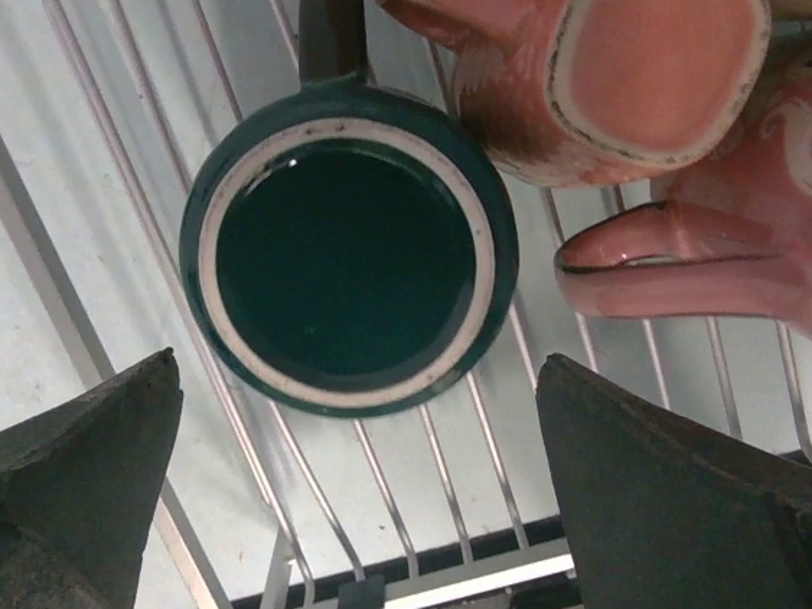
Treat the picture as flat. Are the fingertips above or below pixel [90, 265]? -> Below
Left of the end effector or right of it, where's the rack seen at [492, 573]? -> Right
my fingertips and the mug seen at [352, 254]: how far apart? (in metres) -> About 0.028 metres
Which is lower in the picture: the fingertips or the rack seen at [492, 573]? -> The rack seen at [492, 573]
